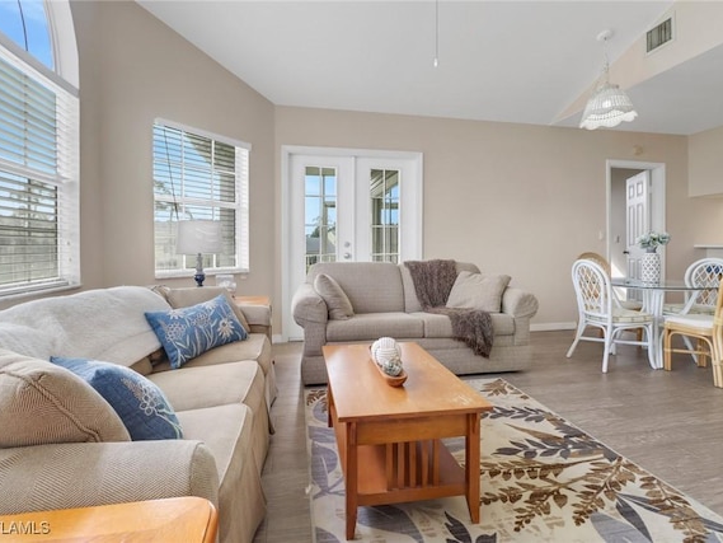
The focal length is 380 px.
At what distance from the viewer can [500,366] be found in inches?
122

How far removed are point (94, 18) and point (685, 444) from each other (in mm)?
4347

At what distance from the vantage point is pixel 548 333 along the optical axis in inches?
184

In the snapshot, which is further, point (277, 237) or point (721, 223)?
point (721, 223)

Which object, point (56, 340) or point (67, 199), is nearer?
point (56, 340)

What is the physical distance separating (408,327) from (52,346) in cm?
224

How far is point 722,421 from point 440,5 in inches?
141

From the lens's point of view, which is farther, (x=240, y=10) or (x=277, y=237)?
(x=277, y=237)

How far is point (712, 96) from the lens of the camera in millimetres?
3948

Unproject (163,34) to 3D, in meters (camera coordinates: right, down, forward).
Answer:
(-1.59, -1.90, 3.08)

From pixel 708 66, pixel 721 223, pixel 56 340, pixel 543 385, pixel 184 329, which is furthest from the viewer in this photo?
pixel 721 223

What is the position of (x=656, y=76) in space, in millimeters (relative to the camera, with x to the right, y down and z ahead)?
(2828, -1863, 3576)

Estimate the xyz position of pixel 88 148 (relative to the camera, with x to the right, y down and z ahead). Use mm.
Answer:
(-1773, -801, 2498)

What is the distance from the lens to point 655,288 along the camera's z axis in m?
3.12

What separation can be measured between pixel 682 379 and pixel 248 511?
11.0 feet

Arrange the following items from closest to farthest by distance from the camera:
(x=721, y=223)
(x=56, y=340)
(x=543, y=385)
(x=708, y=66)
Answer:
(x=56, y=340) → (x=543, y=385) → (x=708, y=66) → (x=721, y=223)

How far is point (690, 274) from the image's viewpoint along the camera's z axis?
3.86 metres

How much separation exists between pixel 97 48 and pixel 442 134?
348cm

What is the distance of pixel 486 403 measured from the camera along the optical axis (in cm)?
138

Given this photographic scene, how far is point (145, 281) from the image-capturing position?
2.97 metres

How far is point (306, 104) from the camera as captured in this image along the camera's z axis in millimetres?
4313

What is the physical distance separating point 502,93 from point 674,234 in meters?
3.27

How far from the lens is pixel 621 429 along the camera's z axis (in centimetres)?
212
